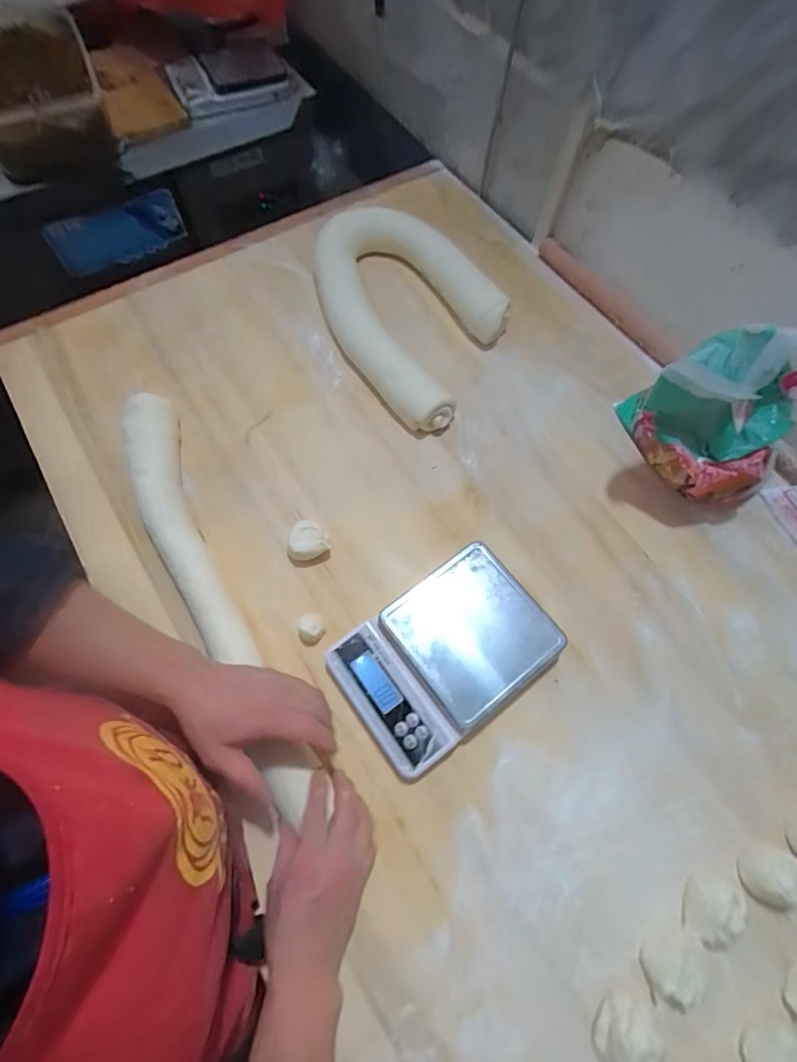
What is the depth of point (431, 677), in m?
0.494
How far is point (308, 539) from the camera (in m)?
0.544
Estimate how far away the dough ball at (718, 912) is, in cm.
42.9
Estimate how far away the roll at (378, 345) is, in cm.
68.6
